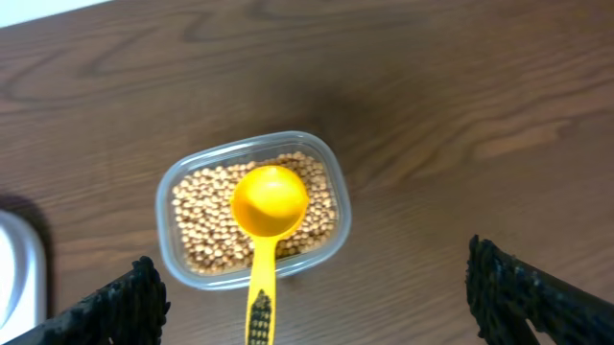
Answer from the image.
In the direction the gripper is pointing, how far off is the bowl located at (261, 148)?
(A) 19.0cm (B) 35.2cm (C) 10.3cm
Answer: (A) 19.0cm
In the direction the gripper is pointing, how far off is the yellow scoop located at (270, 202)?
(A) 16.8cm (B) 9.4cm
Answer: (A) 16.8cm
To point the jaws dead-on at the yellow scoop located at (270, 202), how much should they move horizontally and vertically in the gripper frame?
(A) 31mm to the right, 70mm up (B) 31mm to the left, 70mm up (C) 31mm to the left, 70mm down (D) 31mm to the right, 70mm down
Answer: (C) 31mm to the left, 70mm down
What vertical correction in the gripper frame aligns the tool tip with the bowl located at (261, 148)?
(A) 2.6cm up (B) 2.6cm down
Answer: (B) 2.6cm down
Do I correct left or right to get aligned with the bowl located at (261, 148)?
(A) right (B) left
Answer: (B) left
